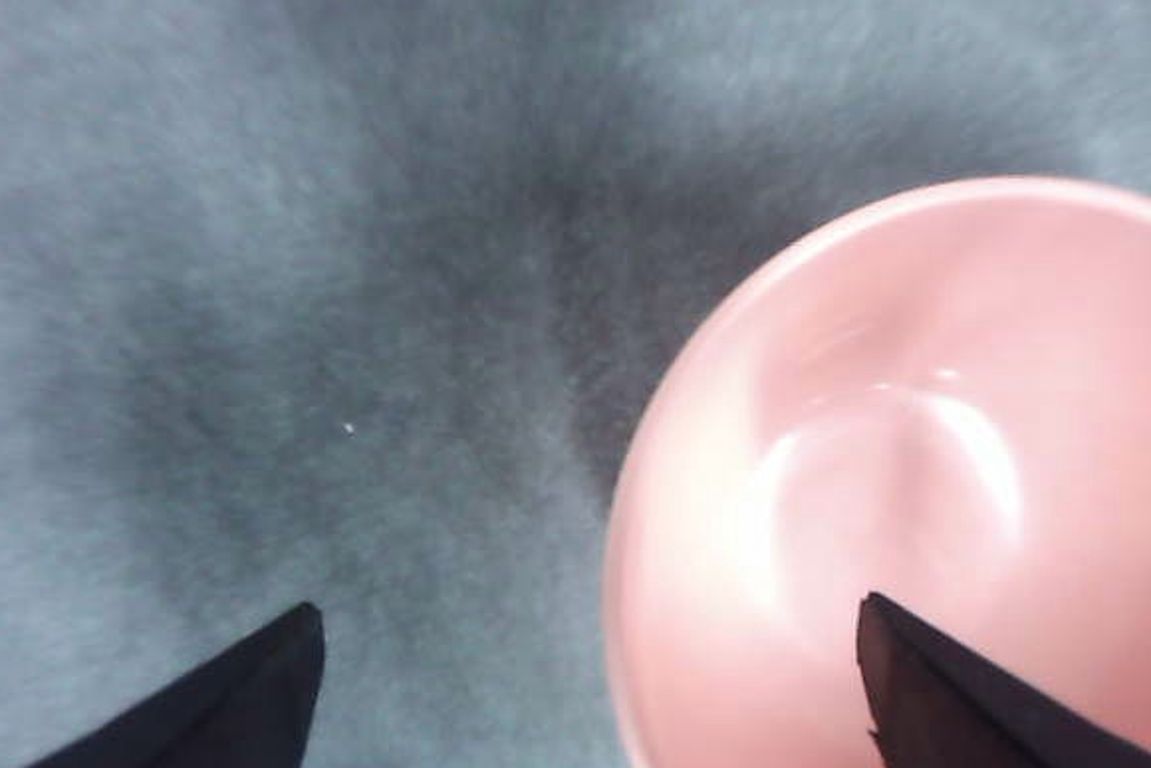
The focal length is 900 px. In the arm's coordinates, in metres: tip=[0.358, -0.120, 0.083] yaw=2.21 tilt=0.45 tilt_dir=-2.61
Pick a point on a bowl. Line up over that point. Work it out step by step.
Bowl: at (947, 407)
Spot straight below the gripper: (599, 619)
Gap right in the picture ≈ 0.070 m
Gap up in the picture ≈ 0.034 m
Picture right, in the arm's axes = (cos(yaw), sin(yaw)) = (cos(2.21), sin(2.21)) = (-0.597, 0.803)
Picture up, in the arm's axes = (-sin(yaw), cos(yaw)) = (-0.803, -0.597)
Move = gap right × picture right + gap up × picture up = 0.070 × (-0.597, 0.803) + 0.034 × (-0.803, -0.597) = (-0.069, 0.036) m
Target = tip + move = (0.358, -0.120) + (-0.069, 0.036) = (0.289, -0.084) m
Length of the move = √((-0.069)² + 0.036²) = 0.078 m
Already lined up (within 0.02 m)? 0.078 ≥ 0.02, so no
